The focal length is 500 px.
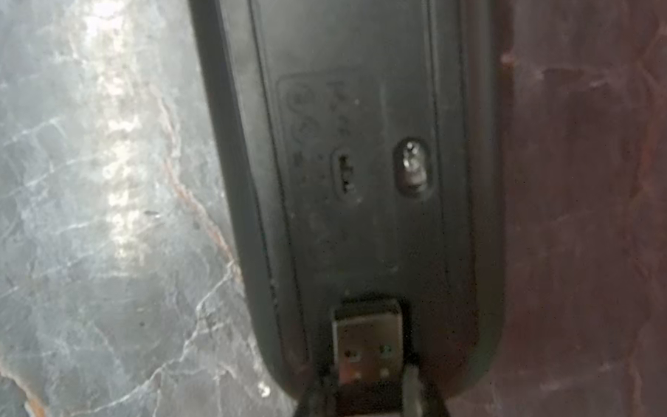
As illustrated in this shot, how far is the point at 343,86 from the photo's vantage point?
0.080 metres

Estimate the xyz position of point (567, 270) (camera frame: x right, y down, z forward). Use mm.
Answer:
(59, 14, 125)

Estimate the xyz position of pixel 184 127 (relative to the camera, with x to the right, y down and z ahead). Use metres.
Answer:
(-0.032, -0.017, 0.109)

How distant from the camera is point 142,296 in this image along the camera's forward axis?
0.125 meters

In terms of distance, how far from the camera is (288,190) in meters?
0.088

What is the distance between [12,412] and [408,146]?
11.9cm

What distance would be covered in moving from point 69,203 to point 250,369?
5.7 cm

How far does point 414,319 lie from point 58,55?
0.287ft

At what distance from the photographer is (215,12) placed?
0.250ft

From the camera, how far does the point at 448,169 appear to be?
0.087 meters

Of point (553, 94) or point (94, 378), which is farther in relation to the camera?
point (94, 378)

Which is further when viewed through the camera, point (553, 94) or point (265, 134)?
point (553, 94)

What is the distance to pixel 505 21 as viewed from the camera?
0.101 meters

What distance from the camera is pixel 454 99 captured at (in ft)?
0.267

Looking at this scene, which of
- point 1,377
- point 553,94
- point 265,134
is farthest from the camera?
point 1,377

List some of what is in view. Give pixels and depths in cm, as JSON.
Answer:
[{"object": "wireless mouse receiver", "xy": [367, 345], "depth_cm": 9.6}, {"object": "flat black mouse", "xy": [339, 34], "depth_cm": 7.6}]

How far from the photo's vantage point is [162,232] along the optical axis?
11.9 centimetres

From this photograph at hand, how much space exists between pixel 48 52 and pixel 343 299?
0.250 ft
